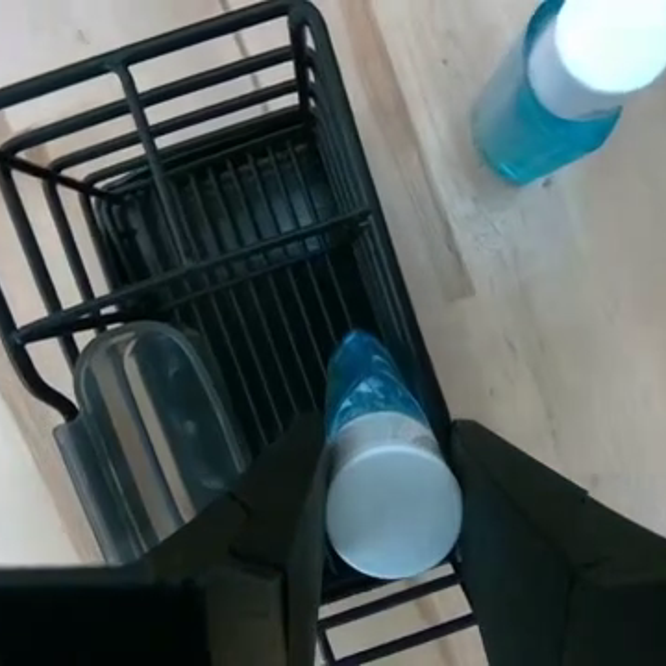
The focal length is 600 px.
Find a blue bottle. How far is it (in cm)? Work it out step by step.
Location: (387, 485)
Edges: (332, 456), (443, 456)
Size in the image = 443 − 332 = 111 px
True size ≈ 1.6 cm
Distance from the camera = focal length × true size ÷ size in the image = 600 × 1.6 ÷ 111 = 8.6 cm
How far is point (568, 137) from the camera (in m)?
0.150
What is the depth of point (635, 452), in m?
0.218
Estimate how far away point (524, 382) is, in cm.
21.9
